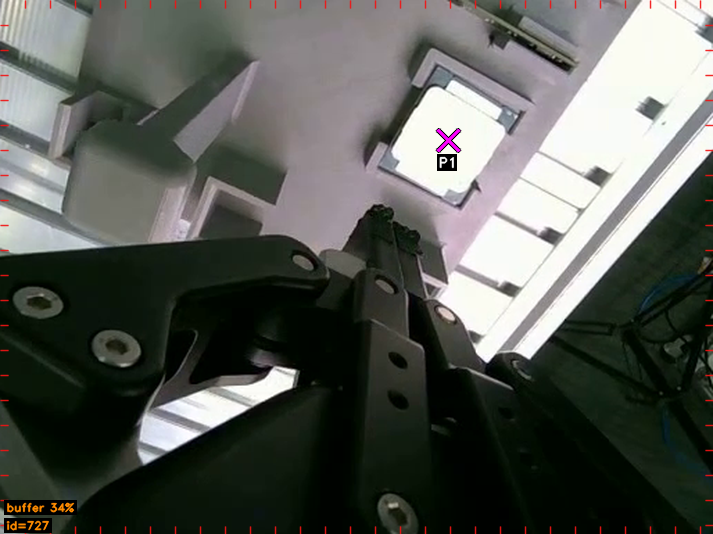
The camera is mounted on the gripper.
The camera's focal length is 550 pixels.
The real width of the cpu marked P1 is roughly 44 millimeters.
